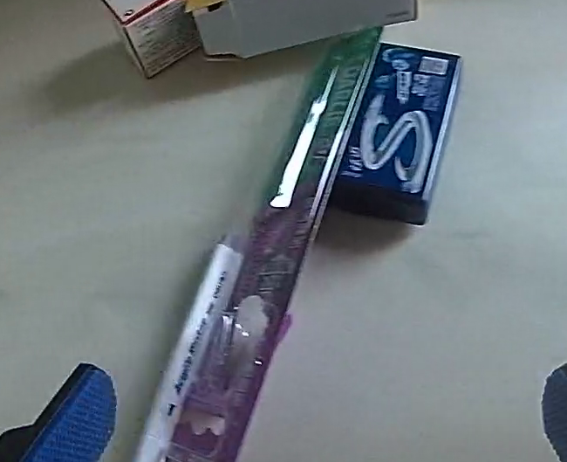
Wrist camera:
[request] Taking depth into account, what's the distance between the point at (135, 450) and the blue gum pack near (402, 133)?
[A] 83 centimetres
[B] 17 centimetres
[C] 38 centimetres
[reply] B
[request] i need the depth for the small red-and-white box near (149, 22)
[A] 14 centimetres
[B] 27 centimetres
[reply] B
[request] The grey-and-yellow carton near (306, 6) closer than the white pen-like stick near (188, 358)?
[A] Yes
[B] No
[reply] B
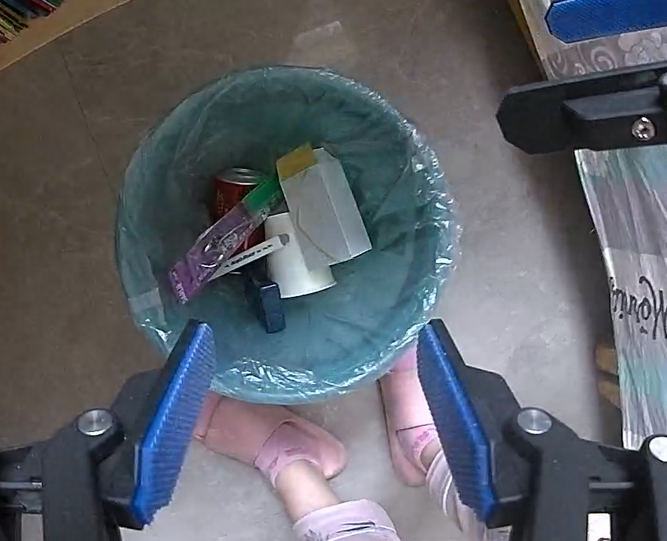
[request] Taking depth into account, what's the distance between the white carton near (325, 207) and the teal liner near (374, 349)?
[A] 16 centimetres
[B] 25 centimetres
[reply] A
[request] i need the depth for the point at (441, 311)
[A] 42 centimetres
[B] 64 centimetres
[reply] B
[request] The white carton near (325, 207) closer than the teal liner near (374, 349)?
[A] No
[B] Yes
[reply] A
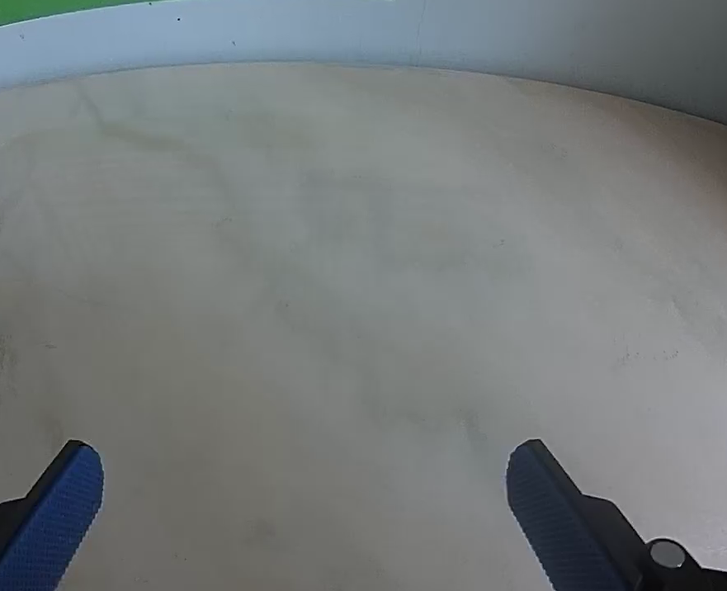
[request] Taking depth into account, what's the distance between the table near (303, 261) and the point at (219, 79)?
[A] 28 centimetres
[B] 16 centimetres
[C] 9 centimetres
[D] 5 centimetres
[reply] A
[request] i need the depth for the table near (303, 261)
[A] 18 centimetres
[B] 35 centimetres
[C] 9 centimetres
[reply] B
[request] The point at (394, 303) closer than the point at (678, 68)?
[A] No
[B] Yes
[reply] B
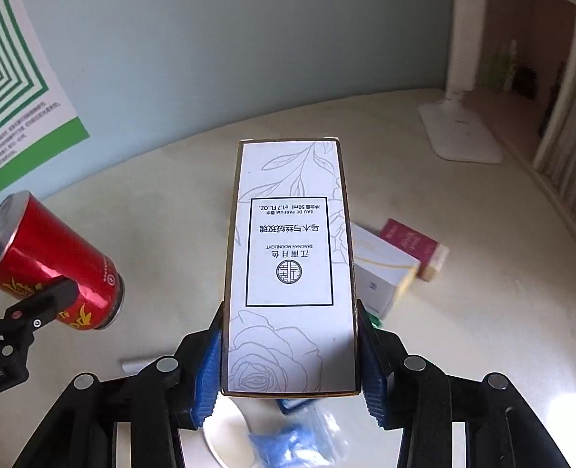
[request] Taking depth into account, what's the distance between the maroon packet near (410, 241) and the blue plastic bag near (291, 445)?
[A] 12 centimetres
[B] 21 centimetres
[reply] B
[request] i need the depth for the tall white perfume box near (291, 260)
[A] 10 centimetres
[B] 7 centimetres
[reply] A
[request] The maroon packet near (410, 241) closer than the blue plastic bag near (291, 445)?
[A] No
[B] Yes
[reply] A
